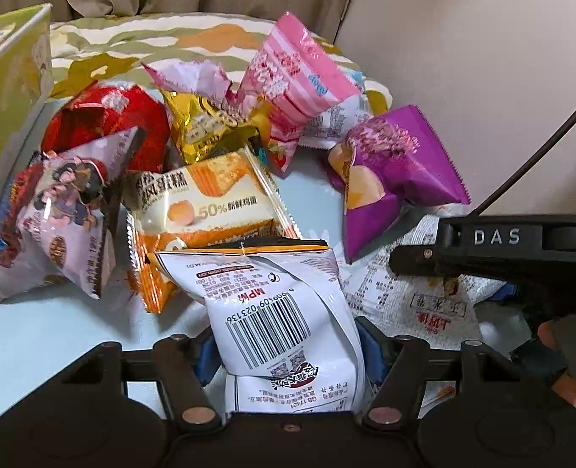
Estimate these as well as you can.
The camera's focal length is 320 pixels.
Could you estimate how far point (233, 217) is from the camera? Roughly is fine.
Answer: It's about 18 cm away.
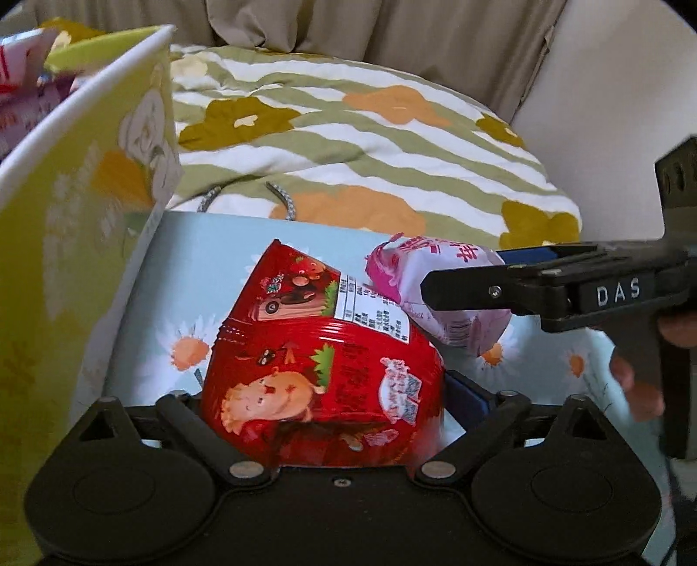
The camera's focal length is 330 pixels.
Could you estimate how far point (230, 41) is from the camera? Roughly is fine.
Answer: It's about 73 cm away.
